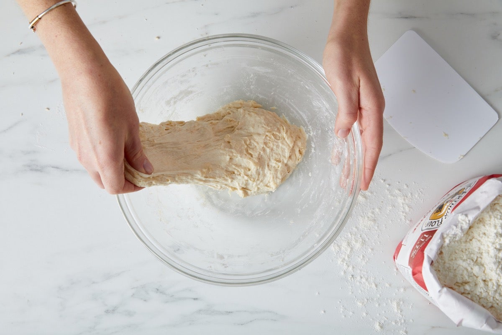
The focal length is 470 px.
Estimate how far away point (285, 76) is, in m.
0.528
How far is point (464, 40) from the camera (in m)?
0.555
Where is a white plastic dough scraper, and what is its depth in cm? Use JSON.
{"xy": [431, 100], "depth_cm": 55.6}
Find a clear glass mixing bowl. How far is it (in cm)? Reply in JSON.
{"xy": [224, 215], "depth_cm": 53.8}
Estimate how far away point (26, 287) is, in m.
0.566
